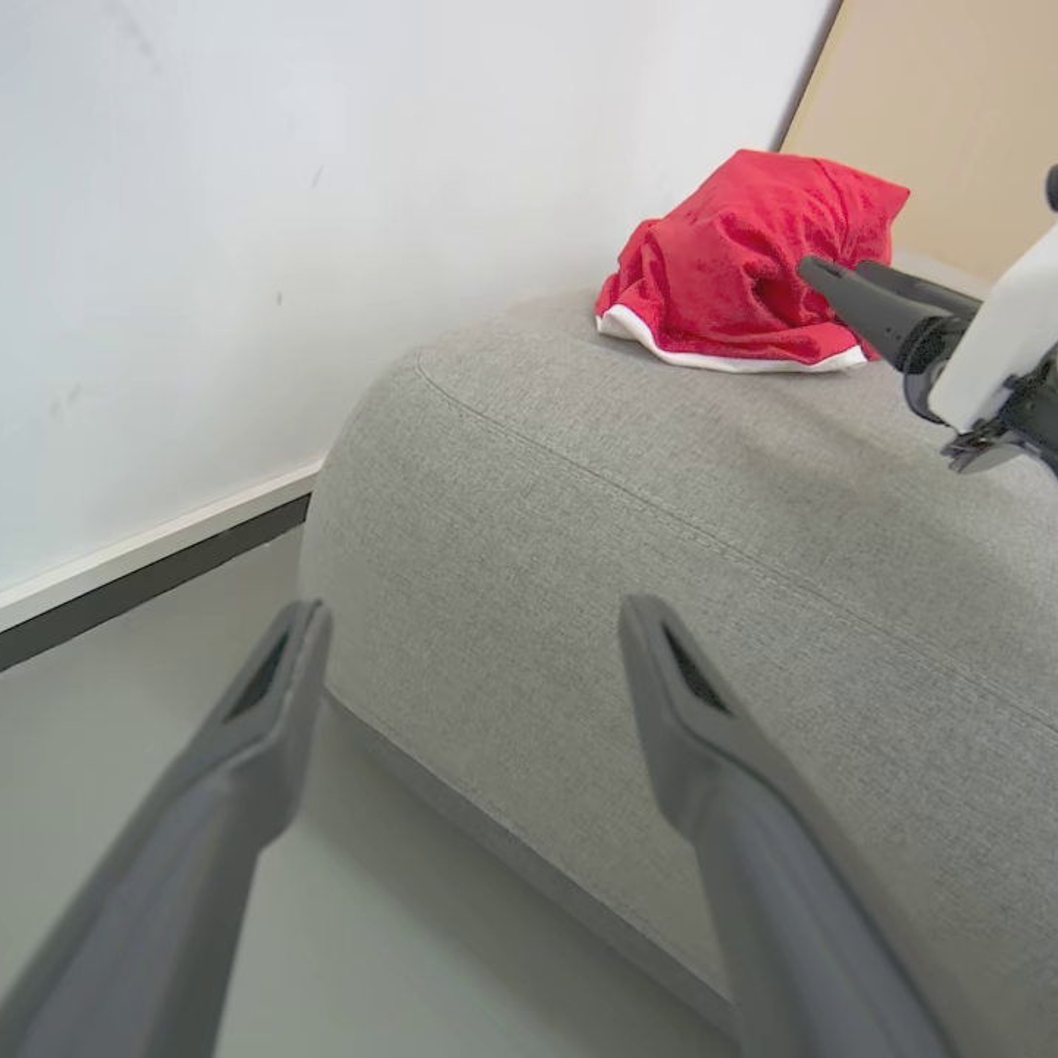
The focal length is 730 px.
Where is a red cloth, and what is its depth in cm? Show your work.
Position in the image: (725, 303)
Edge pixels: (719, 367), (779, 155)
Size in the image = √((779 - 719)² + (367 - 155)²) = 220 px
True size ≈ 11.8 cm
Distance = focal length · true size / size in the image = 730 · 11.8 / 220 = 39.2 cm
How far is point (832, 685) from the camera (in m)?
0.292
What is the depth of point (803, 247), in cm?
36.9
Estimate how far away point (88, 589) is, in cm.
57.0
